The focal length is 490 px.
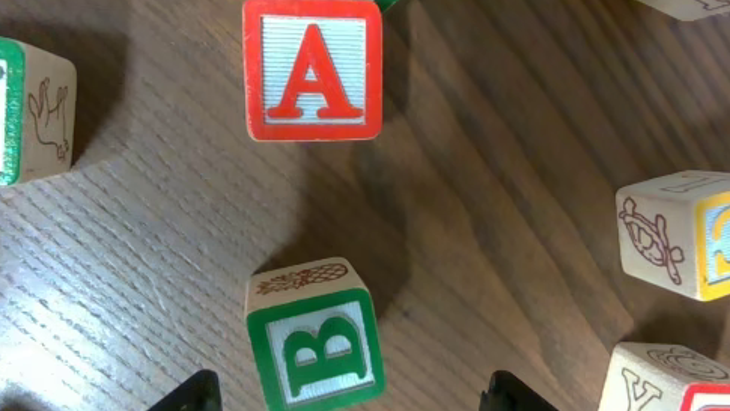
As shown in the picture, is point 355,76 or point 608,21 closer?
point 355,76

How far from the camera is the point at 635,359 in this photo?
0.161m

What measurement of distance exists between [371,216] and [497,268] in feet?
0.149

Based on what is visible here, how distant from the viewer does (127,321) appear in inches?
5.26

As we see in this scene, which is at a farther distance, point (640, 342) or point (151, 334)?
point (640, 342)

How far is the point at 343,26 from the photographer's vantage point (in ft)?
0.349

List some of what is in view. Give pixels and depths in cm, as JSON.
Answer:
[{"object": "cube", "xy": [312, 68], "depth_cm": 10.6}]

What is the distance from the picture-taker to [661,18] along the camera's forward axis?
0.515ft

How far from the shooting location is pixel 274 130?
0.106 metres

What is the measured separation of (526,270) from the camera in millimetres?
159

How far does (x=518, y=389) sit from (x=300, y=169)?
83 mm

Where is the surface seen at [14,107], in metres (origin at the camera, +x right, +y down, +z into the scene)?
(-0.069, -0.019, 0.094)

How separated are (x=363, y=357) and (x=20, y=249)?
0.095 metres

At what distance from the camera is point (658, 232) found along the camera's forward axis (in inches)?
5.77

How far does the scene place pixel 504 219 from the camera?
6.08 inches

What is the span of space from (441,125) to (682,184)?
2.98 inches

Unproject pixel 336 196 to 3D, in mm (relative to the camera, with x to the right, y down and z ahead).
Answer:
(-8, -2, 142)

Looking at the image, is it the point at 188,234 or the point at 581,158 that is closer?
the point at 188,234
